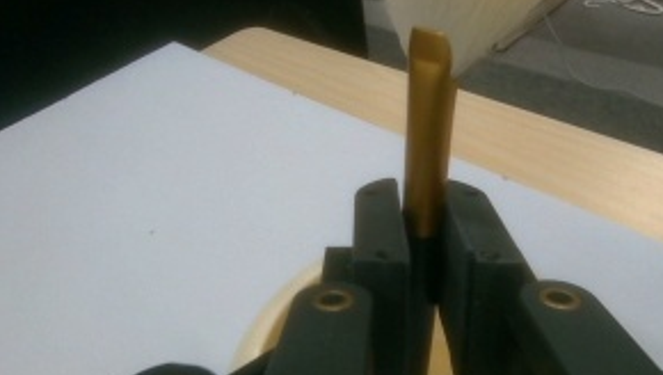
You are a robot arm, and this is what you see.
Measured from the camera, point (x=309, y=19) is 53.8in away.
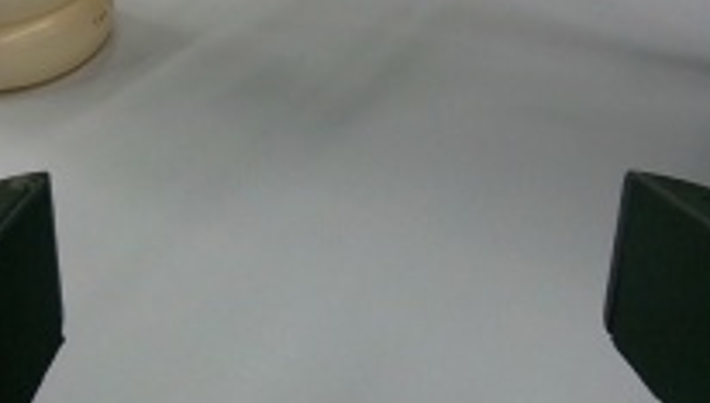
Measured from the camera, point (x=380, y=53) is 14.2in away.
